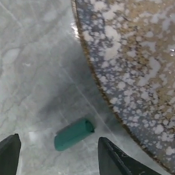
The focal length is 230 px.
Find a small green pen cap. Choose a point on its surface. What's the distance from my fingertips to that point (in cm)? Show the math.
Where the fingertips would meet: at (58, 141), depth ≈ 14.9 cm
Small green pen cap: at (74, 134), depth ≈ 16.2 cm
Ahead = object depth - fingertip depth = 16.2 - 14.9 = 1.3 cm
Right of the fingertips ≈ 1.1 cm
Down from the fingertips ≈ -0.3 cm
Distance = √(ahead² + right² + down²) = √(1.3² + 1.1² + (-0.3)²) = 1.7 cm
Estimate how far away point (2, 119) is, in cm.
18.6
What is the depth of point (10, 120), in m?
0.184
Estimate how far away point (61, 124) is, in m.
0.171
